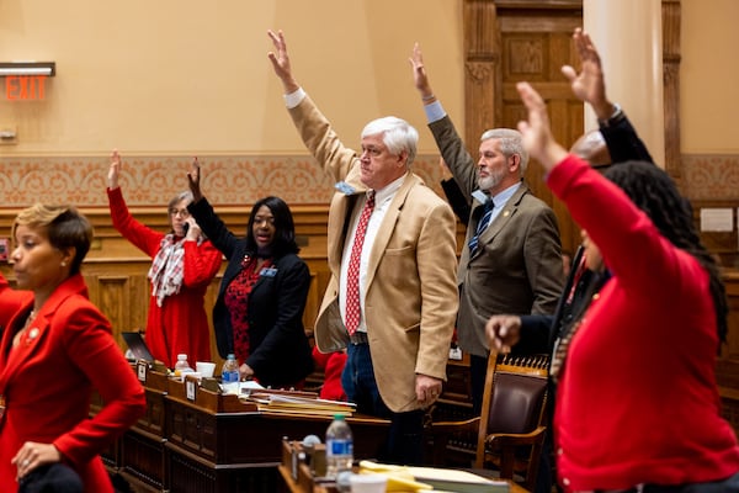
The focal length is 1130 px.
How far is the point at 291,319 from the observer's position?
5312 mm

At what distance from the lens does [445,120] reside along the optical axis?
4.95 metres

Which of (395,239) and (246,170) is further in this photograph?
(246,170)

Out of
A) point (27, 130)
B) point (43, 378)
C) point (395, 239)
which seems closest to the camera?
point (43, 378)

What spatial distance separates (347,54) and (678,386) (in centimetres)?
546

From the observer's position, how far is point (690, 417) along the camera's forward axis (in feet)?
7.09

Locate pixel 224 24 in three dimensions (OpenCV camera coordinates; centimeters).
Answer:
(-93, -142, 721)

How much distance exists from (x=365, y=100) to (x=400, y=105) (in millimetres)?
237

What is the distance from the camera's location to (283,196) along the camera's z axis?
7.26 m

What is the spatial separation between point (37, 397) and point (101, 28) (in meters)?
4.73

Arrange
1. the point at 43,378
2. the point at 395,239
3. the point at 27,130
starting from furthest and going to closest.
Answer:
the point at 27,130
the point at 395,239
the point at 43,378

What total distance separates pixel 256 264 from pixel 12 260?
268 centimetres

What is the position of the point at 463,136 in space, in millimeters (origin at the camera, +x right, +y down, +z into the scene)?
(621, -726, 7430)

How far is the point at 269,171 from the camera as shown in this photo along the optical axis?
726 centimetres

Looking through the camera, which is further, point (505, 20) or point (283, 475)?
point (505, 20)

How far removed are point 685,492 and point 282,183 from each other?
5317mm

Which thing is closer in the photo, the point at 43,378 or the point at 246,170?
the point at 43,378

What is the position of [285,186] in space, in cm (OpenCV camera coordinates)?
(-54, -39, 727)

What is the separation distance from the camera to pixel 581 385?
7.27ft

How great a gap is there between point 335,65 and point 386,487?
199 inches

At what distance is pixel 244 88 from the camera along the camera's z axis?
285 inches

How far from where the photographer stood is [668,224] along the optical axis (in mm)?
2230

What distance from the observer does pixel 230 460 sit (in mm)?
4137
